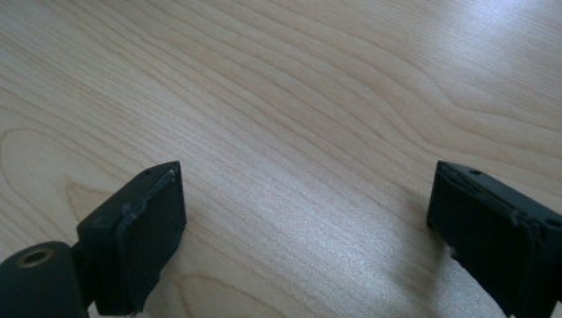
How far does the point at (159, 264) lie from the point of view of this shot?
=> 0.073 m.
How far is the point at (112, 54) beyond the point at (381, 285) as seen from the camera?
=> 0.048 m.
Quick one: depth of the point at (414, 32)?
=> 0.145 m.
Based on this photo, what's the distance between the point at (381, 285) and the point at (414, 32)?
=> 0.123 m.
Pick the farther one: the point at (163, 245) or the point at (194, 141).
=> The point at (194, 141).
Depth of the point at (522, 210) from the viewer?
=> 0.059 m.
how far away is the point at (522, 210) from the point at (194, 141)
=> 0.104 m.
